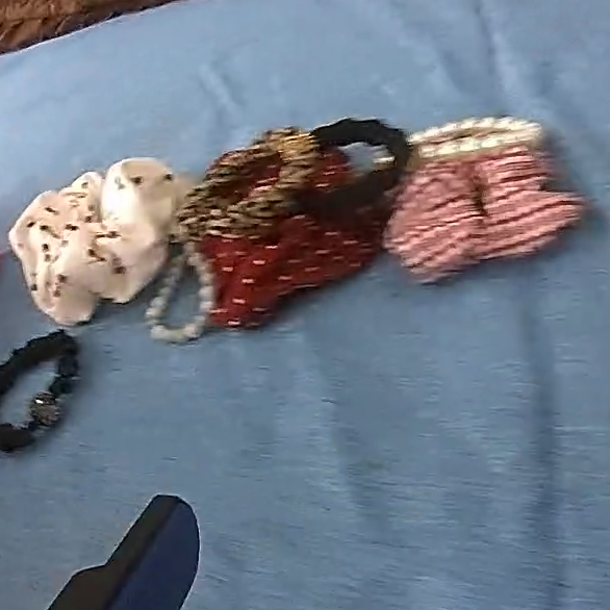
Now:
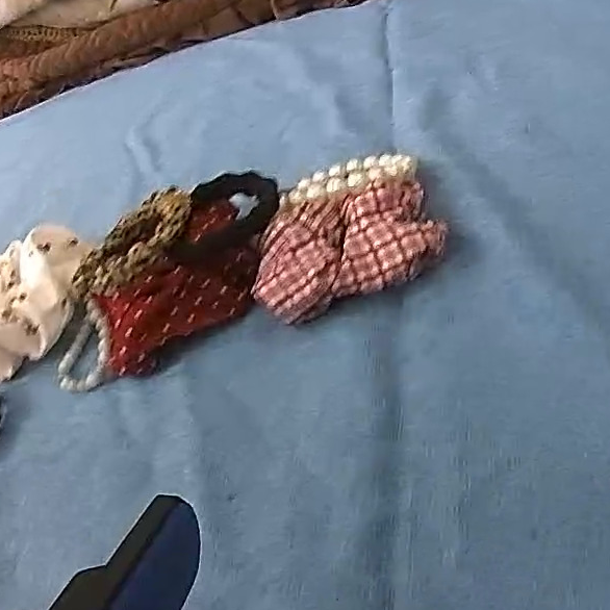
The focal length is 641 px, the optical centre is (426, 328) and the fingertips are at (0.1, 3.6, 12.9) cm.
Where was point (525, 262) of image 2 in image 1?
out of view
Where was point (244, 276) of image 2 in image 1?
[368, 230]
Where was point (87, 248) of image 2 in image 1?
[187, 185]
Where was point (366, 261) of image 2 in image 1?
[510, 228]
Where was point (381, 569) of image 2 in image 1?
[549, 550]
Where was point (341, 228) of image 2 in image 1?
[483, 190]
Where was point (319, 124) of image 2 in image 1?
[423, 80]
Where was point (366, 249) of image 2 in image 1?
[510, 215]
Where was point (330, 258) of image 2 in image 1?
[475, 220]
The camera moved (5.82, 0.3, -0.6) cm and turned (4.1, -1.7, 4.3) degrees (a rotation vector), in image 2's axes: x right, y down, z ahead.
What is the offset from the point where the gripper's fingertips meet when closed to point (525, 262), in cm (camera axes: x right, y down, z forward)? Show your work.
Match in image 1: out of view, so can't triangulate
Depth by eye ≈ 24.2 cm
Right of the camera = (x - centre x) · depth / focal length = (525 - 426) · 24.2 / 641 = 3.7 cm
Down from the camera = (y - centre y) · depth / focal length = (262 - 328) · 24.2 / 641 = -2.5 cm
Offset = (right, down, depth) - fingertips = (3.7, -2.5, 24.2) - (0.1, 3.6, 12.9) = (3.6, -6.1, 11.3) cm
If I closed now, would that point be between the fingertips? no
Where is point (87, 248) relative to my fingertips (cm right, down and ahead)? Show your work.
Match in image 1: (187, 185)
Lens distortion: too large to triangulate
Depth by eye ≈ 26.6 cm
Right of the camera ≈ -15.7 cm
Down from the camera ≈ -3.7 cm
Offset = (right, down, depth) - fingertips = (-15.7, -3.7, 26.6) - (0.1, 3.6, 12.9) = (-15.8, -7.3, 13.7) cm
If I closed now, would that point be between the fingertips? no
